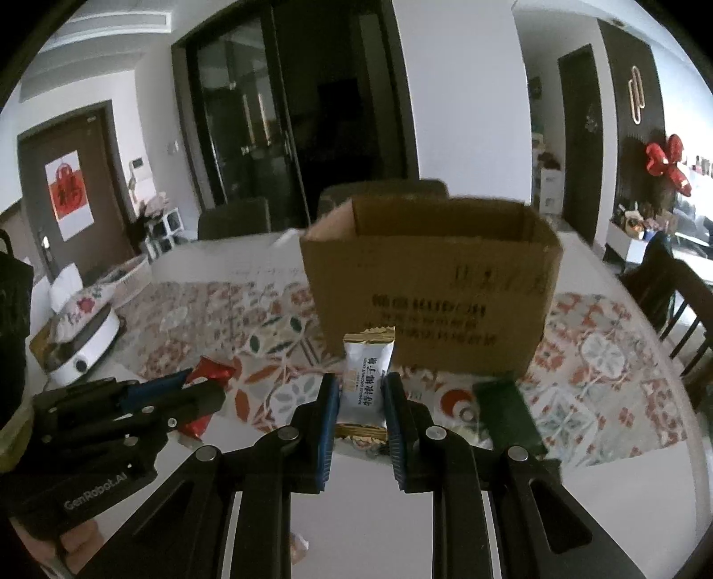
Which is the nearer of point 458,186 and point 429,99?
point 429,99

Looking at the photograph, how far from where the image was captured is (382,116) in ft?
4.131

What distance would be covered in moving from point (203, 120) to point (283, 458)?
2.183 metres

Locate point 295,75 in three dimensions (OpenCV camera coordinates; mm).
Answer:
(-391, -1375, 1167)

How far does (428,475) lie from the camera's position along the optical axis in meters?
0.064

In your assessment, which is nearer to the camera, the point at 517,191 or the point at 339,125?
the point at 517,191

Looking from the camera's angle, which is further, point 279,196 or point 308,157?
point 279,196

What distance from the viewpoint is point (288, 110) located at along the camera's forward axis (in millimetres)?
1291

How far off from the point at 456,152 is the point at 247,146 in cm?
130.0

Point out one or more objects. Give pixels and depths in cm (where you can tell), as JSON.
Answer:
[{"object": "red packet", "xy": [210, 374], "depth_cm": 13.4}, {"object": "box", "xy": [432, 294], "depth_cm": 22.6}, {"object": "white appliance", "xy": [85, 343]}, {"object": "dark green packet", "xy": [508, 414], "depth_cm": 21.3}]

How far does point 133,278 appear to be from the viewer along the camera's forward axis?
602mm

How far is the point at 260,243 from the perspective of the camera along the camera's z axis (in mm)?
737

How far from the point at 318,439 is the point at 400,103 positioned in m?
1.434

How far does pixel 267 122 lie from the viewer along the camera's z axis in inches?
53.49

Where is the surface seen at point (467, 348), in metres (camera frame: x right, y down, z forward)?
(0.102, 0.040, 0.248)

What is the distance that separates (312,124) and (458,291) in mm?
1619

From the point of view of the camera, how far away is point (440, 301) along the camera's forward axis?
0.227 meters

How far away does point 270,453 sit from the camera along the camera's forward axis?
0.215 feet
